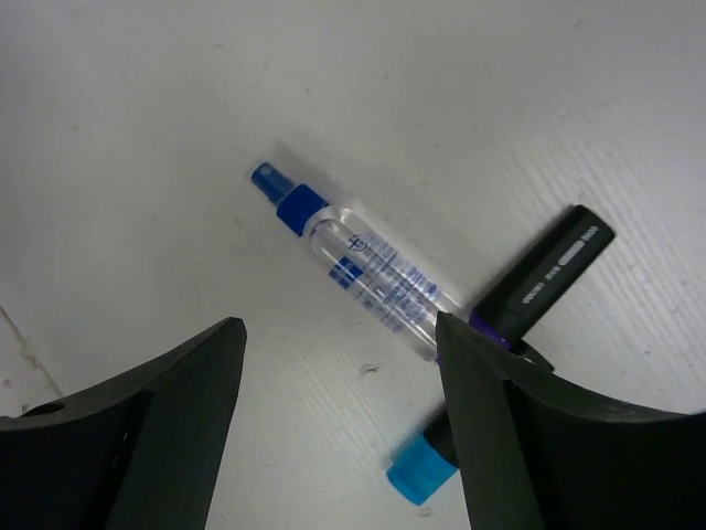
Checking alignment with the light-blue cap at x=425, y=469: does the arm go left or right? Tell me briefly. Right!
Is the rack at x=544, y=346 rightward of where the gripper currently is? I can't answer that: there isn't a rack in the photo.
